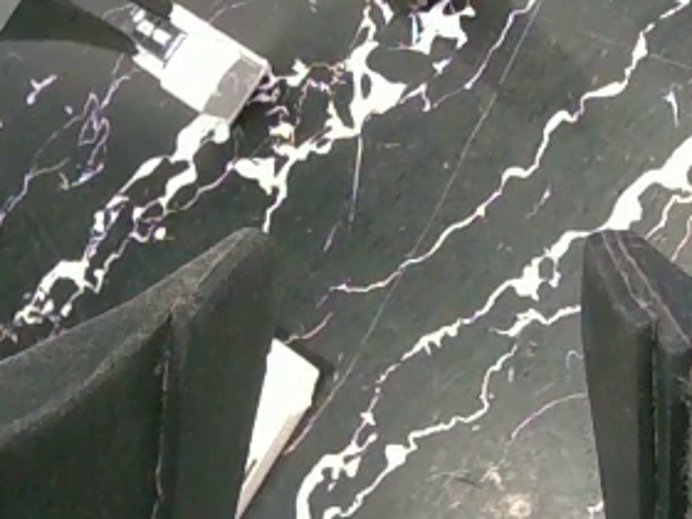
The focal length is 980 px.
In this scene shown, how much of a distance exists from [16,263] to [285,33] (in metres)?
0.139

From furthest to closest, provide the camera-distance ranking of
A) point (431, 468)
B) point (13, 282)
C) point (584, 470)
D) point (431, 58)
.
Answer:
point (13, 282)
point (431, 58)
point (431, 468)
point (584, 470)

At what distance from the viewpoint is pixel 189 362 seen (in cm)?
11.2

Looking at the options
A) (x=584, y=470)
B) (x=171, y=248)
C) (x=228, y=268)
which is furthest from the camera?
(x=171, y=248)

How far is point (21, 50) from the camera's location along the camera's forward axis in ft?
1.377

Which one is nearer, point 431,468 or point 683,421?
point 683,421

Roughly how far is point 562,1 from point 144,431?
10.26 inches

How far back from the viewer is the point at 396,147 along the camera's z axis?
33.7 cm

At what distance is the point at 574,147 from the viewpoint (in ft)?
1.014

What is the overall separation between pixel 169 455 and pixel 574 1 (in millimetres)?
255

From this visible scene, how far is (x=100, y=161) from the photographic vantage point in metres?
0.391

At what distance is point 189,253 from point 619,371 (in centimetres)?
26.1

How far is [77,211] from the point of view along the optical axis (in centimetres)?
39.2

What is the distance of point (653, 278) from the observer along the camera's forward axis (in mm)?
114

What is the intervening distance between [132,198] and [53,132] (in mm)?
51

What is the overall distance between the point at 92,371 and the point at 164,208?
287 mm

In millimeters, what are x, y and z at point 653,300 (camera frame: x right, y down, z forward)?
(35, 5, 108)

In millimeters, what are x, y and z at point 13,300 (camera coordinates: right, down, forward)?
(-126, 14, 397)

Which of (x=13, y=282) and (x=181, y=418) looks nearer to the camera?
(x=181, y=418)

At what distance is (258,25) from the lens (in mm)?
370

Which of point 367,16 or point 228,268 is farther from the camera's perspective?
point 367,16

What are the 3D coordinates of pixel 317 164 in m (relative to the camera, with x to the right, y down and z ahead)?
(-0.010, -0.034, 0.350)

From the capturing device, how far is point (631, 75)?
30.4 cm
